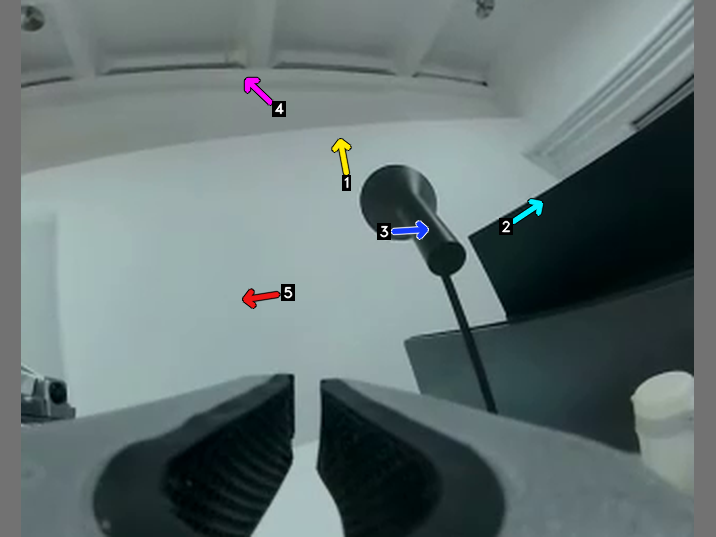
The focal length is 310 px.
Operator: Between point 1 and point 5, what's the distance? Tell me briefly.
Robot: Best guess: 1.31 meters.
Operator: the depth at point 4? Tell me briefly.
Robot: Roughly 2.25 meters.
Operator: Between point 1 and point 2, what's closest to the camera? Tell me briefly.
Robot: Point 2 is the nearer one.
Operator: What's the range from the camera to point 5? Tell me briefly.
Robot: Depth: 1.66 meters.
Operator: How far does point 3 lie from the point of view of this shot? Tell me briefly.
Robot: About 0.39 meters from the camera.
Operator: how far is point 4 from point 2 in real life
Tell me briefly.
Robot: About 2.53 meters, straight-line.
